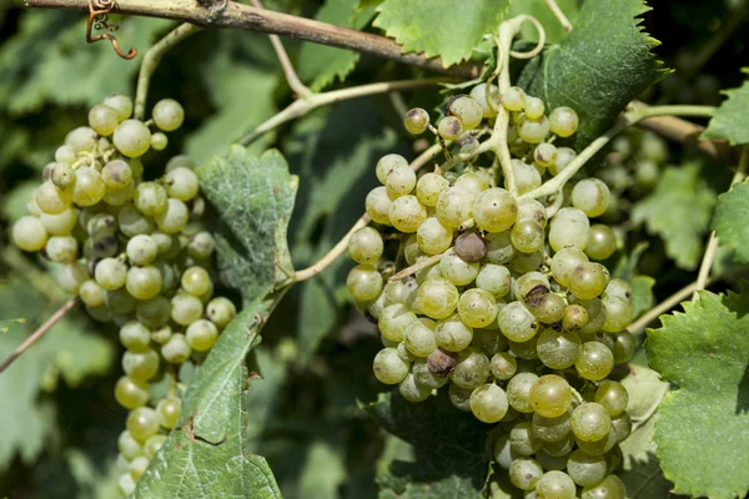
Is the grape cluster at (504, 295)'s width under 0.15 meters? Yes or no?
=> Yes
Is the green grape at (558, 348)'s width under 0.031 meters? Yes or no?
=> Yes
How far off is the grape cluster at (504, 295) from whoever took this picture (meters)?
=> Roughly 0.359 meters.
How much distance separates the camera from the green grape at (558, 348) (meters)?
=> I'd estimate 0.351 meters.
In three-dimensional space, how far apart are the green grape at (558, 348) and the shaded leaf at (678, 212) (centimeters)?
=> About 15.8 centimeters apart.
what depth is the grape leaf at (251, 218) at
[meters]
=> It's roughly 0.441 meters from the lens.
